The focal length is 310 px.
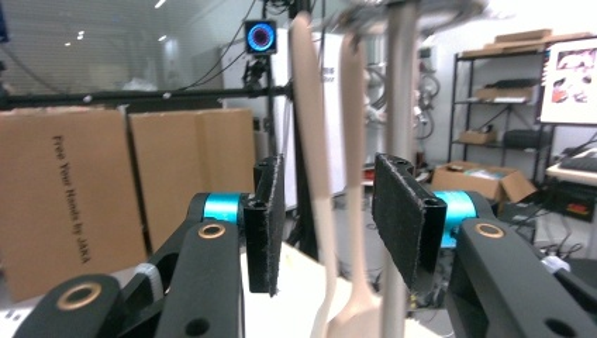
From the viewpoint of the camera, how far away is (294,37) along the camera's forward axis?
17.4 cm

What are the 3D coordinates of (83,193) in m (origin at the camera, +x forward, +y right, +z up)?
(1.668, -1.181, -0.140)

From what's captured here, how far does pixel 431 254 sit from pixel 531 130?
2.994 metres

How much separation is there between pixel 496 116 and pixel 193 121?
2547 mm

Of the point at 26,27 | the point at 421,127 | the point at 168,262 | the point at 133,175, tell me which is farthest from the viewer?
the point at 421,127

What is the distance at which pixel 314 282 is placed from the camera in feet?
1.885

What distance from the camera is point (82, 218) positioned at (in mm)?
1685

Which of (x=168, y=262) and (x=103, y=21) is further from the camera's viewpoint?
(x=103, y=21)

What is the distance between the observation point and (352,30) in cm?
19.7

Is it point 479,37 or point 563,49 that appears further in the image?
point 479,37

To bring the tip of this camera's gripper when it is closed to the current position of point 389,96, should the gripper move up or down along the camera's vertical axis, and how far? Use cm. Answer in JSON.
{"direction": "up", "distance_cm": 5.0}

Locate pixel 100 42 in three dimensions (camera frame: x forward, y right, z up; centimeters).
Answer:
(242.3, -158.2, 100.0)

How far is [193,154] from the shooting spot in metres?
1.960

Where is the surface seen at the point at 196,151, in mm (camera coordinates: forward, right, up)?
(1969, -659, 108)

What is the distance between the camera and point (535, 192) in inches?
92.58

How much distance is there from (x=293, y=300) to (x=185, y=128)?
5.330 feet

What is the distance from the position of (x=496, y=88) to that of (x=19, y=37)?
146.34 inches

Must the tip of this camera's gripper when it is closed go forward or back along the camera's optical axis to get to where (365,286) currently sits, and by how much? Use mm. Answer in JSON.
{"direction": "forward", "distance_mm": 155}

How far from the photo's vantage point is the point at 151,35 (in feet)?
8.502

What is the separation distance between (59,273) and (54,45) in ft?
5.568

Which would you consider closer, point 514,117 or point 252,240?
point 252,240

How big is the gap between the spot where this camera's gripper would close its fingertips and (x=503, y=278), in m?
0.065

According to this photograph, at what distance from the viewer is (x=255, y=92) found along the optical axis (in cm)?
134.0

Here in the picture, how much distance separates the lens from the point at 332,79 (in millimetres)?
2347

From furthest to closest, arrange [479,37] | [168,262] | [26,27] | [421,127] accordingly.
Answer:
[421,127] → [479,37] → [26,27] → [168,262]

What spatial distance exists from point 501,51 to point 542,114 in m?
1.459

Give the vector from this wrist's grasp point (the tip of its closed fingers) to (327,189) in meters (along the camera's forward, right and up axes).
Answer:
(0.100, 0.011, -0.008)
